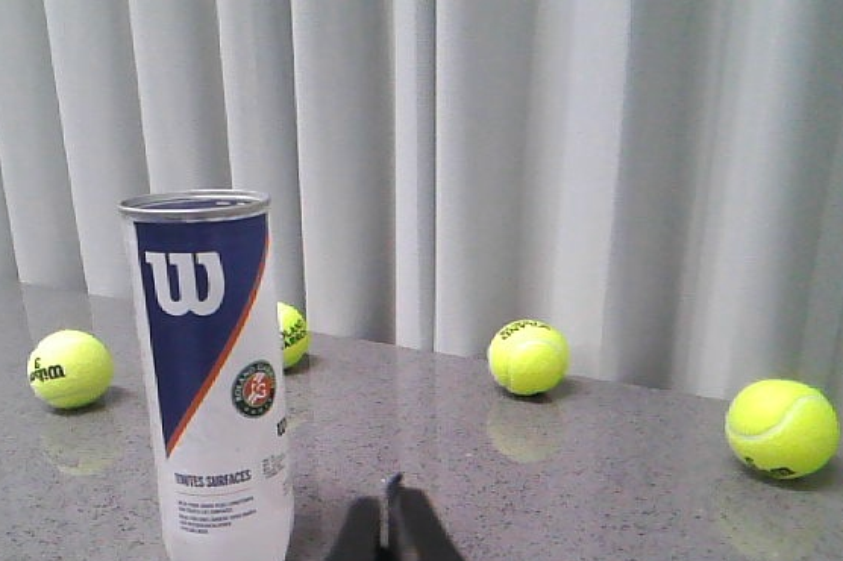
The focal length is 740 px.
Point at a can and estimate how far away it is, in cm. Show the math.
Position in the image: (196, 244)
Edge pixels: (148, 395), (282, 381)
Span in pixels = √((282 − 148)² + (395 − 381)²) = 135 px
Physical span ≈ 6.7 cm
Depth = focal length × physical span ÷ span in pixels = 740 × 6.7 ÷ 135 = 36.7 cm
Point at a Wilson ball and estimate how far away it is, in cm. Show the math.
Position in the image: (72, 366)
Edge pixels: (70, 329), (70, 408)
Span in pixels = 408 − 329 = 79 px
Physical span ≈ 6.7 cm
Depth = focal length × physical span ÷ span in pixels = 740 × 6.7 ÷ 79 = 62.8 cm
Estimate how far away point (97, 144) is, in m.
0.933
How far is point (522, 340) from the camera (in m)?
0.635
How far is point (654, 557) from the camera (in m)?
0.432
